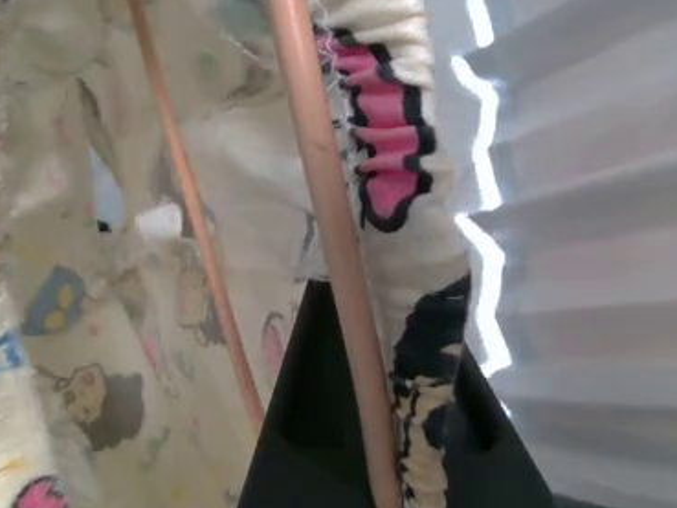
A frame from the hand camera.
Q: Which has the lower depth value, pixel [665, 153] or pixel [566, 96]? Answer in a sentence.
A: Pixel [665, 153] is closer to the camera.
Q: Distance of pixel [577, 198] from the lens? Roughly is fine. Tell me briefly.
A: 48 inches, roughly.
Q: Work out how far pixel [674, 197] is from the camera's viewpoint. Roughly is fine. Tell me briefly.
A: Somewhere near 43 inches.
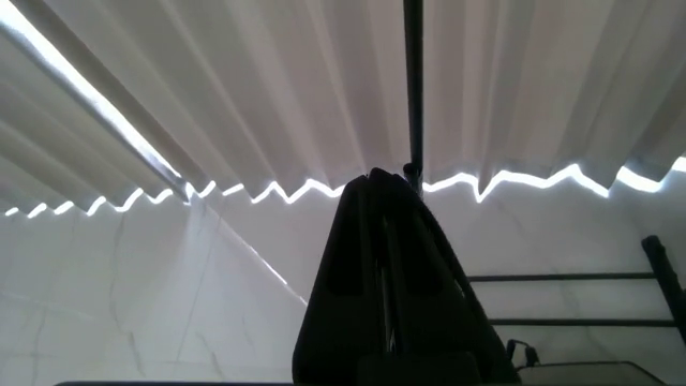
Q: Which has the lower depth value, pixel [595, 21] or pixel [516, 180]? Answer in a sentence.
A: Pixel [595, 21] is closer to the camera.
Q: Distance of pixel [551, 276] from the lens? Roughly is fine. Tell me briefly.
A: 44 inches, roughly.
Q: Work out how far pixel [303, 91] is from the camera's viewpoint. Roughly is fine. Tell me briefly.
A: Somewhere near 42 inches.
